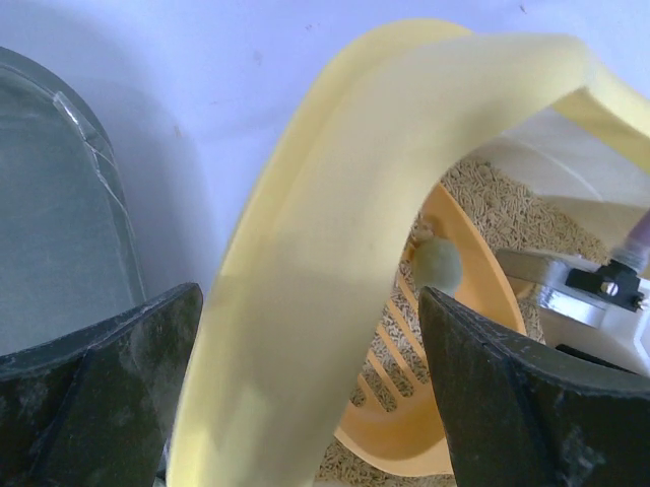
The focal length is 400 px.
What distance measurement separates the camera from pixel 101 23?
0.236 metres

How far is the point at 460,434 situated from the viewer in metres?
0.113

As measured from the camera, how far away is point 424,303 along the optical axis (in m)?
0.148

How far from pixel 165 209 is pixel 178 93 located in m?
0.075

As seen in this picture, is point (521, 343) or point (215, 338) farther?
point (215, 338)

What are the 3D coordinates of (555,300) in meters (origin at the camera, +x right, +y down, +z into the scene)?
(0.102, 0.024, 0.173)

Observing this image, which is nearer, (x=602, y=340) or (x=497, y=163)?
(x=602, y=340)

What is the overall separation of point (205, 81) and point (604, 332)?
25.9cm

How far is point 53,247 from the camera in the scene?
0.249 meters

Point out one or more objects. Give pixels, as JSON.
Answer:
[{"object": "orange-yellow scoop", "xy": [469, 301]}]

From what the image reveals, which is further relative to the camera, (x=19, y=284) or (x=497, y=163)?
(x=497, y=163)

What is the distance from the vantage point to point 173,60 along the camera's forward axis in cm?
24.8

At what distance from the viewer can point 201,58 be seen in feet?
0.824

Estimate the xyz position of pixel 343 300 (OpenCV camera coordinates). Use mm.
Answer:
(6, 15, 112)

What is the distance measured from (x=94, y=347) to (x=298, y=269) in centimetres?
5.4

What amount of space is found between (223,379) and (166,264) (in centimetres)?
16.7

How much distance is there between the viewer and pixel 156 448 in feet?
0.314

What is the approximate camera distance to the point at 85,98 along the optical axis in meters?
0.240
